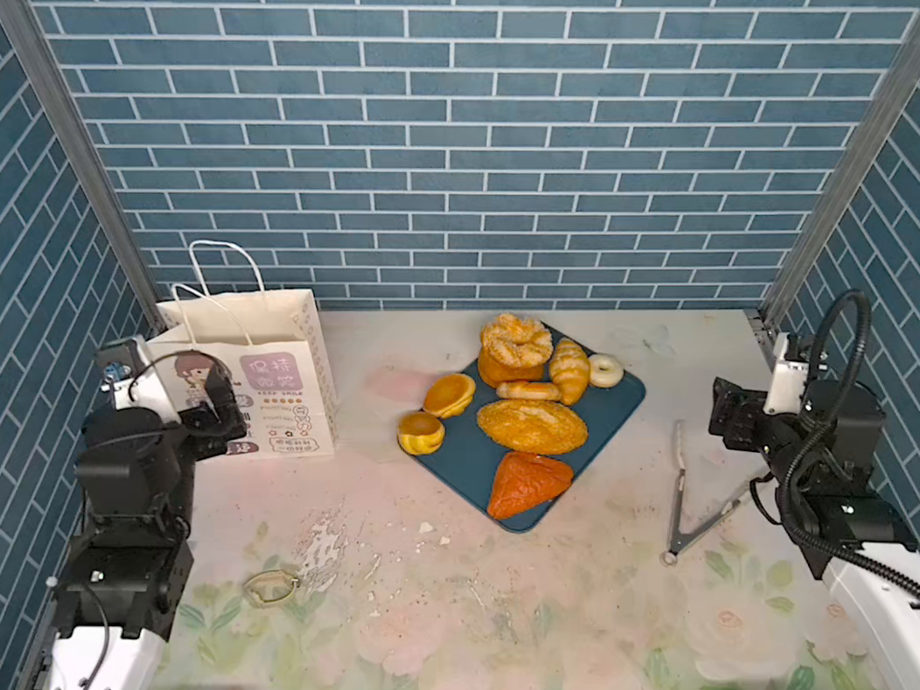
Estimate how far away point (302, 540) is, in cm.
94.7
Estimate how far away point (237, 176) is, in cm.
106.3
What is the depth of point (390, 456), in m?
1.048
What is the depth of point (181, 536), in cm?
52.7
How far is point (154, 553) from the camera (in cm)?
50.5
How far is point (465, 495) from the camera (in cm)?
98.3
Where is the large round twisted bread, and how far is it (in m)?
(506, 338), 1.120 m
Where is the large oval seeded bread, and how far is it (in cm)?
(505, 425), 101.9 cm
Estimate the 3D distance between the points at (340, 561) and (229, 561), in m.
0.161
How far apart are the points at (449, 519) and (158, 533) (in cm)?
52.1
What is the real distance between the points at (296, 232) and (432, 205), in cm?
24.6
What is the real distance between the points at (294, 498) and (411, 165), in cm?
56.1
